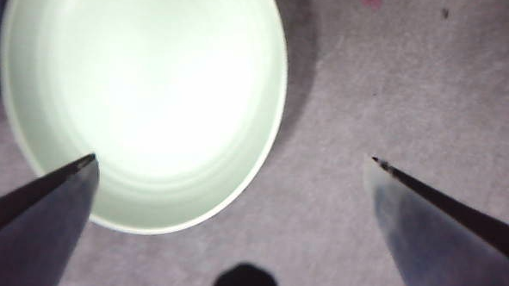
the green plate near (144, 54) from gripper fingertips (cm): 14.7
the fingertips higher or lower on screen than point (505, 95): lower
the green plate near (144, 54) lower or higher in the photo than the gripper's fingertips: higher
